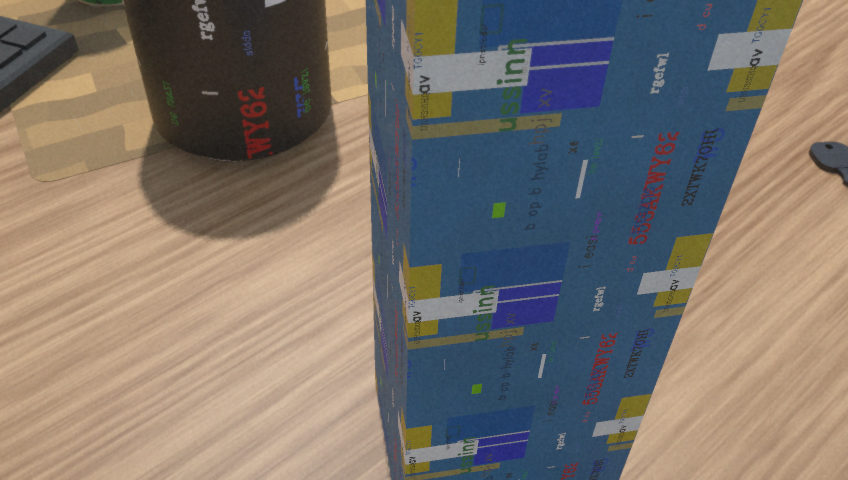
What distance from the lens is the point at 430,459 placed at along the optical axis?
0.725ft

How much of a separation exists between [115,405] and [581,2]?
234 mm

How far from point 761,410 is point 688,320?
46mm

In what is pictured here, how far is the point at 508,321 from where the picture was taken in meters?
0.185

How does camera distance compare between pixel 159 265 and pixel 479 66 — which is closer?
pixel 479 66

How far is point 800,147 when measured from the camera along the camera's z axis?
1.355 ft

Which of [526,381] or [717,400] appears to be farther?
[717,400]

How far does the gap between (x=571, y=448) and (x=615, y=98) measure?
12.0 cm

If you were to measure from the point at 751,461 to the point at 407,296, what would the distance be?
173mm

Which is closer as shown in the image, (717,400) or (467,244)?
(467,244)

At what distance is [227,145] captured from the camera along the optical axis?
14.89 inches

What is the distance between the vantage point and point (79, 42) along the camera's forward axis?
46.4 cm

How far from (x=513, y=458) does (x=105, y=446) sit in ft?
0.477

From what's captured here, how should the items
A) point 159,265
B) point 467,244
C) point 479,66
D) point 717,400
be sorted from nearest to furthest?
point 479,66
point 467,244
point 717,400
point 159,265

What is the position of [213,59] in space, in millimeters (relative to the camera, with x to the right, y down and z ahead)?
(-89, -76, 346)

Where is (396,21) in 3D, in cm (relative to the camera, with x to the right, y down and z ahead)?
(-0.5, -3.9, 14.7)

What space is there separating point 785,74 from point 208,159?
0.320m

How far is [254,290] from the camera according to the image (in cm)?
33.5

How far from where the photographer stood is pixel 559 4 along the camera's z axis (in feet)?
0.426

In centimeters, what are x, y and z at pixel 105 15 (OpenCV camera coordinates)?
(-18.9, -13.4, 48.6)

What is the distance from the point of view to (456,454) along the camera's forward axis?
0.222 metres

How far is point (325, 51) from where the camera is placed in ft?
1.270

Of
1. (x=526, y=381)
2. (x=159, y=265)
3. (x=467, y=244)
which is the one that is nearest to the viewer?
(x=467, y=244)
